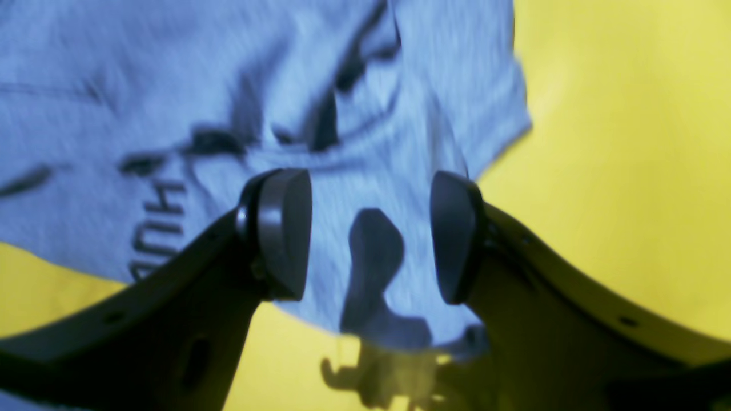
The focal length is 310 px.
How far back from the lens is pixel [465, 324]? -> 16.7 centimetres
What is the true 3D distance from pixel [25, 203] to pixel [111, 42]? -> 12.5 centimetres
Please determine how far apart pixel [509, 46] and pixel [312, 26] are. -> 11.9 centimetres
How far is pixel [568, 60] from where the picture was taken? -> 17.6 centimetres
